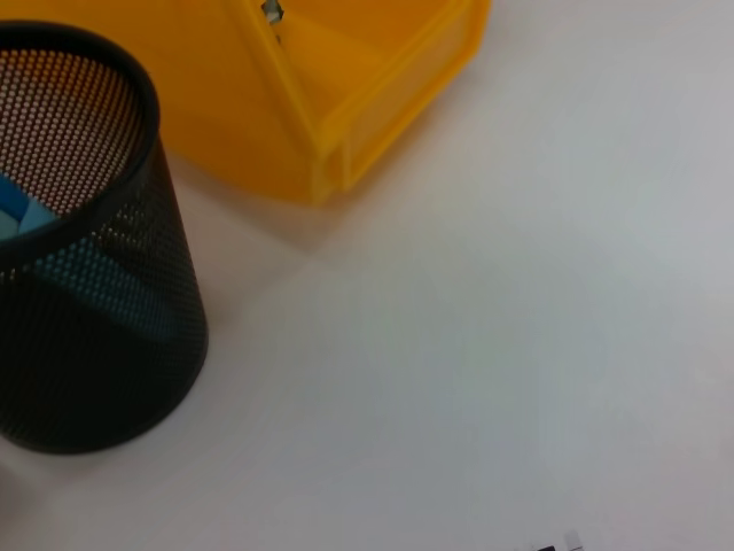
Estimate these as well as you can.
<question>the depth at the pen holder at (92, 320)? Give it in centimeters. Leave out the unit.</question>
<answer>18.1</answer>
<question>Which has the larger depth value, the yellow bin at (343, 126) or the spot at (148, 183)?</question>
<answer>yellow bin at (343, 126)</answer>
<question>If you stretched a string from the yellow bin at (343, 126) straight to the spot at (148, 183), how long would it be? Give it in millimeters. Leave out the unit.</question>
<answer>83</answer>
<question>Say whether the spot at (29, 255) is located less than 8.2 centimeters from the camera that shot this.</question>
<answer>No</answer>
